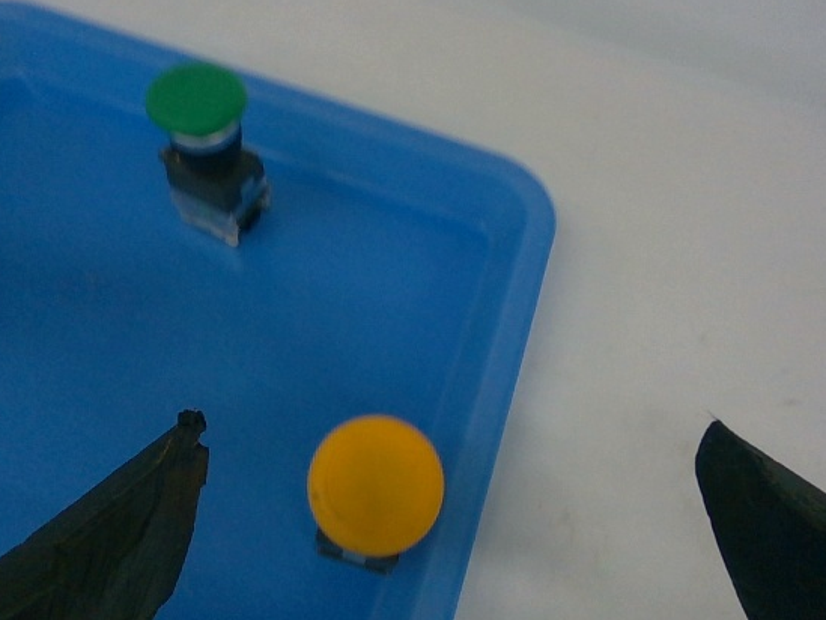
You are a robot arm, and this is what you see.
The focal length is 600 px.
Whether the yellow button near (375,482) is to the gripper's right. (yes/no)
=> No.
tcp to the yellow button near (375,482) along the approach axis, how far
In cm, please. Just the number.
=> 4.4
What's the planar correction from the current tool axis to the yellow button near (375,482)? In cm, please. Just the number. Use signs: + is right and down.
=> (-1.6, 5.7)
